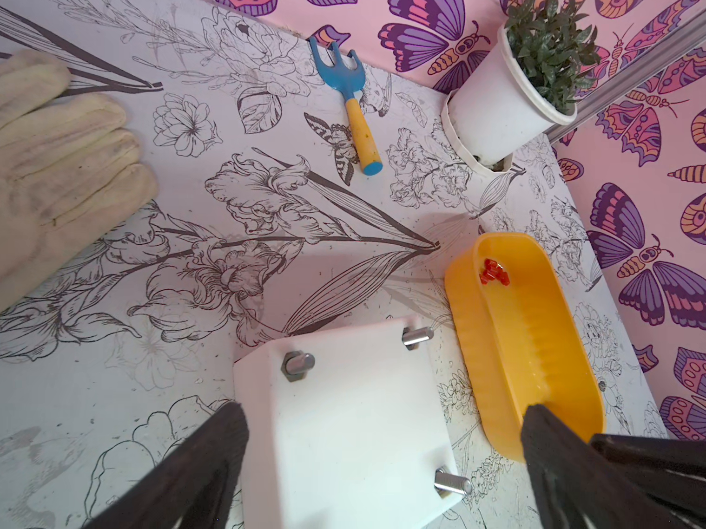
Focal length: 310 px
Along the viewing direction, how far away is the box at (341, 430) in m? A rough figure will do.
0.17 metres
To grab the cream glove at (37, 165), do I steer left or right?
left
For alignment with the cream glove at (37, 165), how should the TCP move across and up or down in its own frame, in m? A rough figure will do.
left: 0.24 metres, up: 0.04 metres
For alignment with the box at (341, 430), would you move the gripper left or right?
left
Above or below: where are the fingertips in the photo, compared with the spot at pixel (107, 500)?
above
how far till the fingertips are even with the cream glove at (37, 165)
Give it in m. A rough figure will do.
0.15 metres
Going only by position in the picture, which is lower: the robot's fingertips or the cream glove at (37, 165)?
the robot's fingertips
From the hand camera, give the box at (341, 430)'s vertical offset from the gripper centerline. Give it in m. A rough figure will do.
down: 0.07 metres
